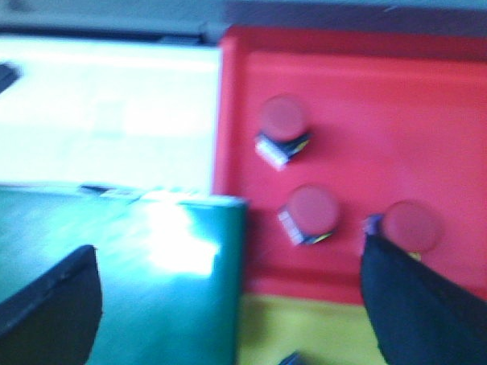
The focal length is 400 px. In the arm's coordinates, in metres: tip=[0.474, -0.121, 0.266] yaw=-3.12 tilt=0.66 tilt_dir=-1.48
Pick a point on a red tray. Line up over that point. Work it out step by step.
Red tray: at (396, 103)
Going straight down, the gripper lands at: (250, 280)
Error right in the picture ≈ 0.143 m
Error up in the picture ≈ 0.160 m
Picture right, in the arm's axes = (cos(yaw), sin(yaw)) = (cos(-3.12), sin(-3.12)) = (-1.000, -0.022)
Picture up, in the arm's axes = (-sin(yaw), cos(yaw)) = (0.022, -1.000)
Move = error right · picture right + error up · picture up = 0.143 · (-1.000, -0.022) + 0.160 · (0.022, -1.000) = (-0.139, -0.163) m
Goal = tip + move = (0.474, -0.121) + (-0.139, -0.163) = (0.335, -0.284) m
Length of the move = √((-0.139)² + (-0.163)²) = 0.214 m
Lined up before the move (within 0.02 m)? 0.214 ≥ 0.02, so no
